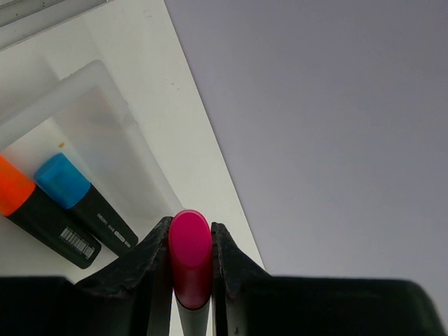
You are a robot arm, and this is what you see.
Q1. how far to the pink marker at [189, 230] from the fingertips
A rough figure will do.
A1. I'd put it at 4cm.

